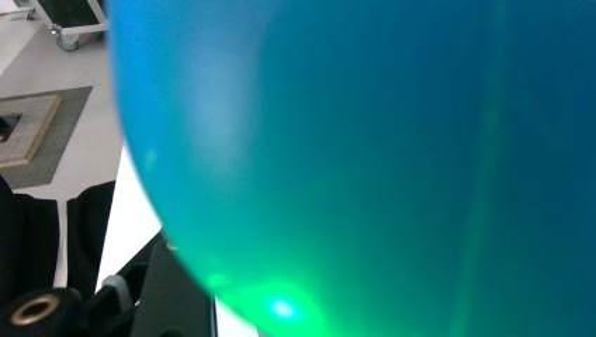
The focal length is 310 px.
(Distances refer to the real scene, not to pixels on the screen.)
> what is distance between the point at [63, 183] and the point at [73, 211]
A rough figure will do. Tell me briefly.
Approximately 1.0m.
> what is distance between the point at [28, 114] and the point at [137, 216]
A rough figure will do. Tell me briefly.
Approximately 1.7m.
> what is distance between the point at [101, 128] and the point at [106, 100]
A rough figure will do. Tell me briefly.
Approximately 0.2m.
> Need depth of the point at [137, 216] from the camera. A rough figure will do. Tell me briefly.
0.2m, roughly.
